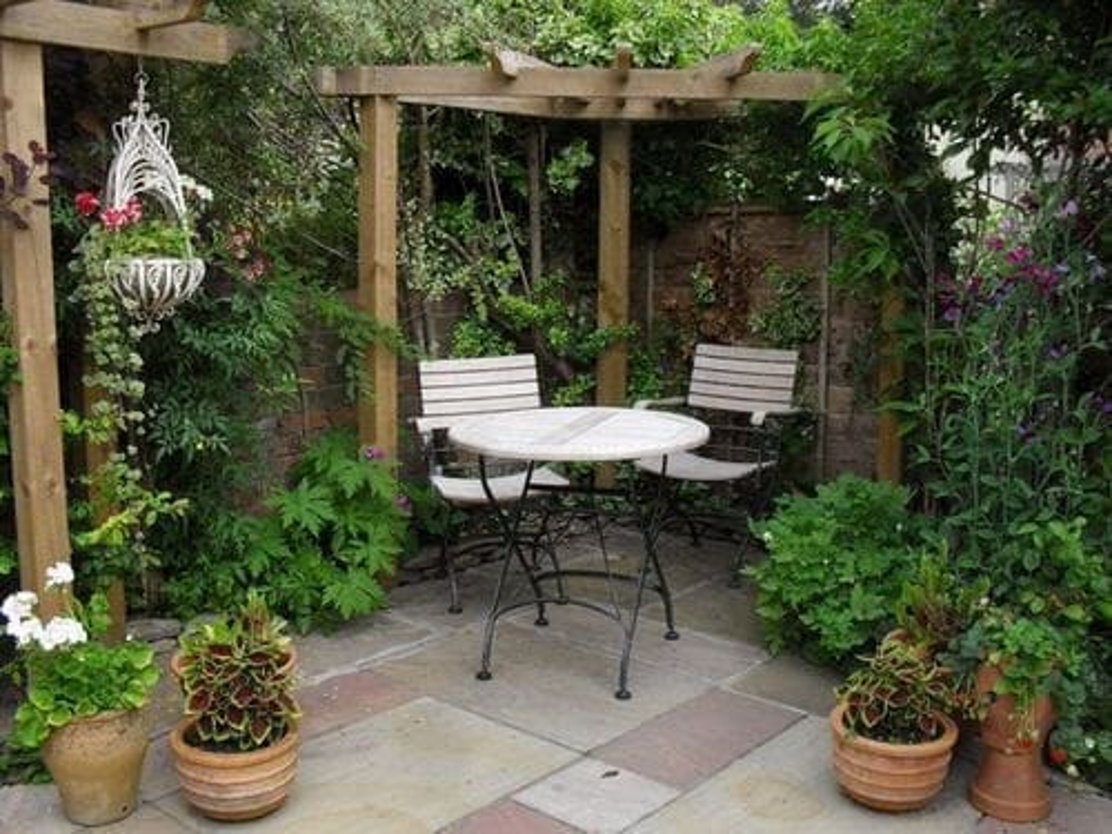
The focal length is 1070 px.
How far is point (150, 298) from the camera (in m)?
2.973
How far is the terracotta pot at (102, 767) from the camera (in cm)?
252.1
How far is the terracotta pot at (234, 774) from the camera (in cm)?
250.8
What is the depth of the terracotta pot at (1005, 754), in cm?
258.4
